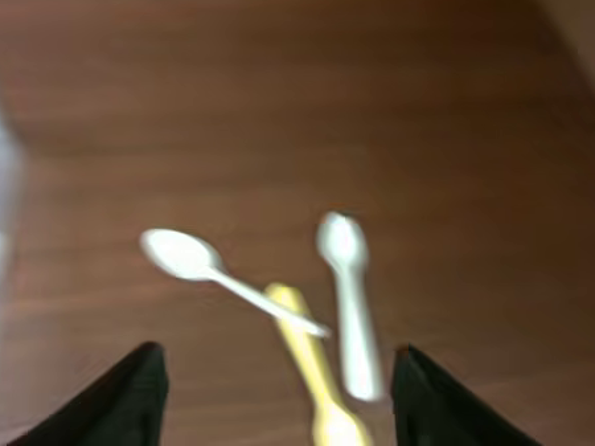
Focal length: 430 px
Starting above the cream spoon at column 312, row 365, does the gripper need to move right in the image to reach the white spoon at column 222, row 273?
no

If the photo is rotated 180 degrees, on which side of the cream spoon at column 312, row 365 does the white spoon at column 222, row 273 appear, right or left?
right

